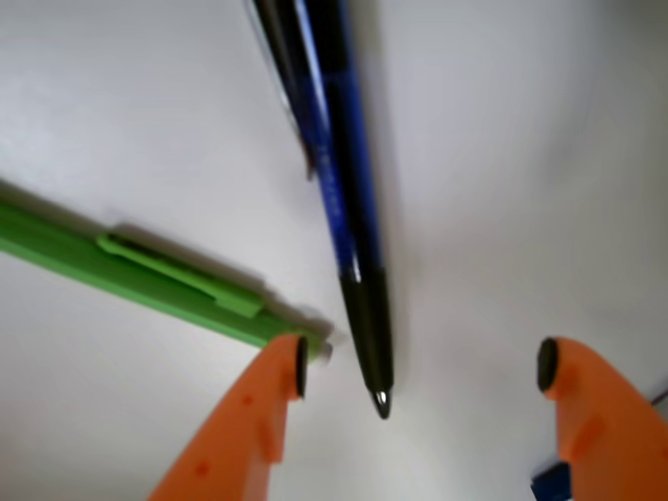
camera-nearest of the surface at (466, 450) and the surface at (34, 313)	The surface at (34, 313).
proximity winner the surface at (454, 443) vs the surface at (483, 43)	The surface at (483, 43).
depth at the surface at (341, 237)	7.1 centimetres.
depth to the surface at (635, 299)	10.0 centimetres.
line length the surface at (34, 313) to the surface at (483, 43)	11.0 centimetres.
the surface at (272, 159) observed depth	6.8 centimetres.
